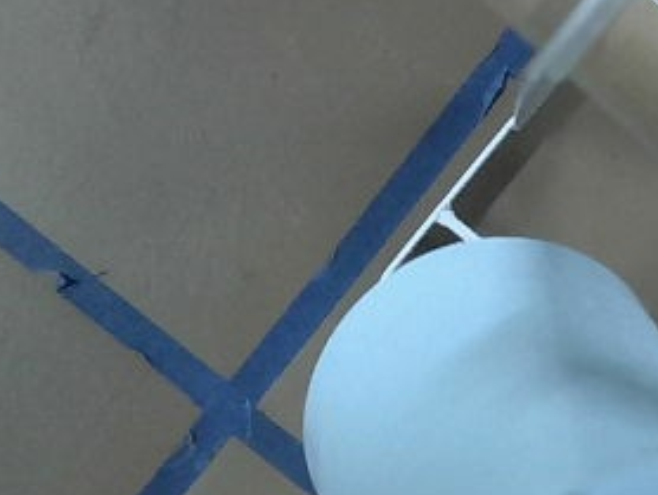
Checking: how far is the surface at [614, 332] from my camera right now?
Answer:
17.7 cm
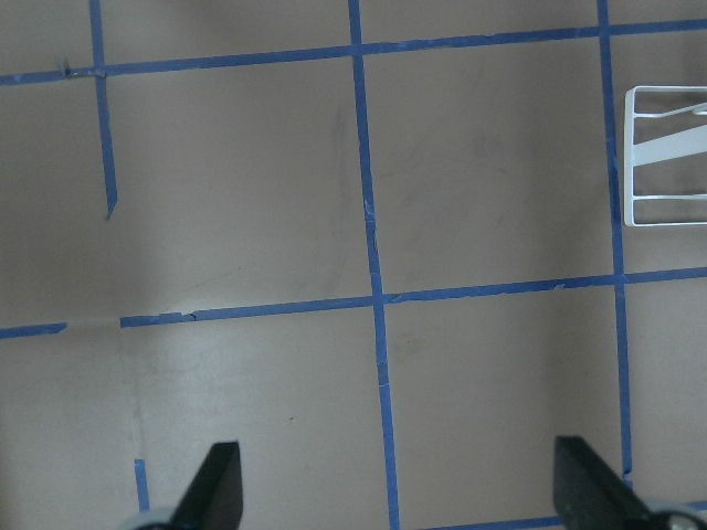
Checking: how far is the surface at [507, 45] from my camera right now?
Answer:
48.7 cm
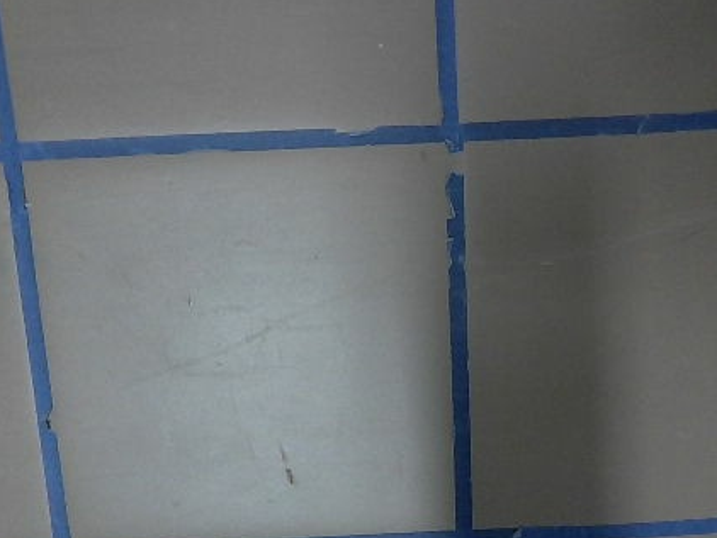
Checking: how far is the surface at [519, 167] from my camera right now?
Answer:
43.3 cm
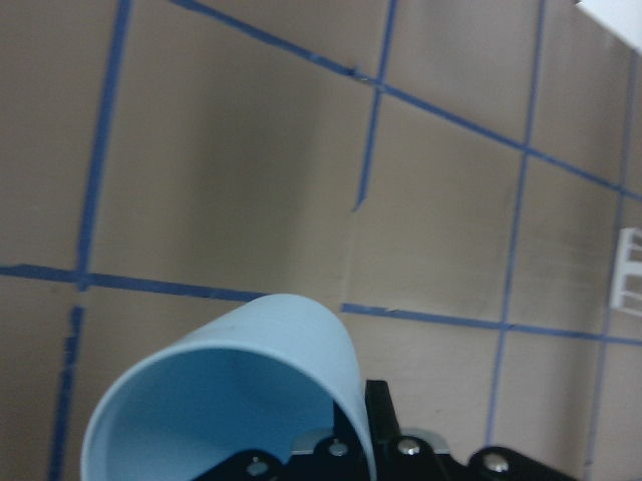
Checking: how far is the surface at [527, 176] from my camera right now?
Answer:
63.8 cm
